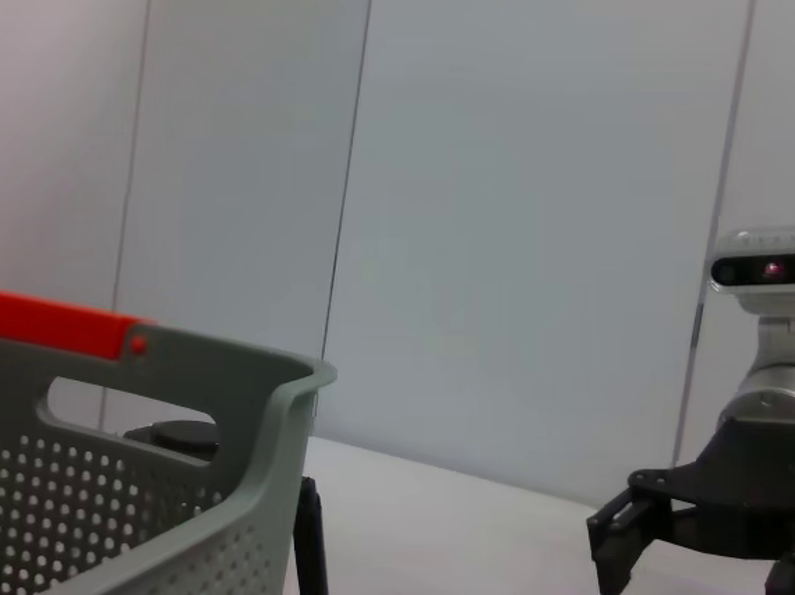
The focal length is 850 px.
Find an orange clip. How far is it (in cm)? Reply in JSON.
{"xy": [21, 317], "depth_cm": 45.6}
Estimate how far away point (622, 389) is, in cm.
84.7
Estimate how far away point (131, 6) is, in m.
0.600
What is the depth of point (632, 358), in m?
0.843
